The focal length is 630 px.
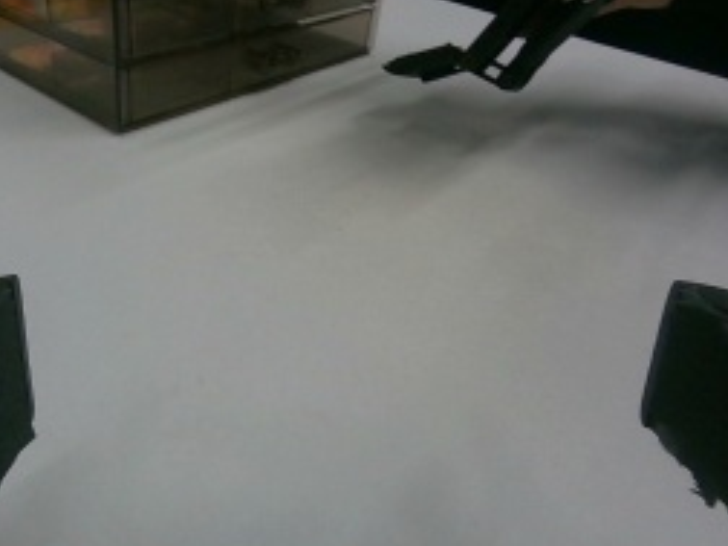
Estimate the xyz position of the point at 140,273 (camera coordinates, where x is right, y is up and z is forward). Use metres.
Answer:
(-0.084, 0.000, 0.225)

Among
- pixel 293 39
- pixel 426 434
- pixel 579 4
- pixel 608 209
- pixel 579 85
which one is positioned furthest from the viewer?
pixel 579 85

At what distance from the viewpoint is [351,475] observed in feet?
0.57

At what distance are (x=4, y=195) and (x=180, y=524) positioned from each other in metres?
0.17

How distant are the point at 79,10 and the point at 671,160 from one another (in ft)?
1.13

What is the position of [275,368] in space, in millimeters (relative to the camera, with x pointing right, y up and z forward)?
(-29, -31, 201)

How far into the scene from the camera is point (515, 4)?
0.32 metres

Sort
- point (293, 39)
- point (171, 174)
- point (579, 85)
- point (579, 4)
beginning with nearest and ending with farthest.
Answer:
1. point (171, 174)
2. point (579, 4)
3. point (293, 39)
4. point (579, 85)

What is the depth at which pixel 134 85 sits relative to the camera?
298 millimetres

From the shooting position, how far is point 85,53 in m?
0.29

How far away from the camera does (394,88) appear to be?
16.73 inches

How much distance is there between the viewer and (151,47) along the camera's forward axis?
11.72 inches

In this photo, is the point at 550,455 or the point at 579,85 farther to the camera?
the point at 579,85

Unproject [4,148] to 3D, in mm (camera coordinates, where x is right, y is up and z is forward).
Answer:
(-171, 59, 276)

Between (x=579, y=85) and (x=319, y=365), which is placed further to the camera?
(x=579, y=85)

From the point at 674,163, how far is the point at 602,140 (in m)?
0.04

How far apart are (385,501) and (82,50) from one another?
25.6 cm

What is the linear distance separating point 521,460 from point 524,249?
120mm

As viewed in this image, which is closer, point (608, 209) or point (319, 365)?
point (319, 365)

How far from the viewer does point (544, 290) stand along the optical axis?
26.7 cm

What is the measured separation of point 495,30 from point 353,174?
10.2 centimetres

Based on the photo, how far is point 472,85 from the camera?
453 millimetres

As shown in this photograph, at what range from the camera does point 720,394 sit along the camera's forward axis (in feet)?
0.26
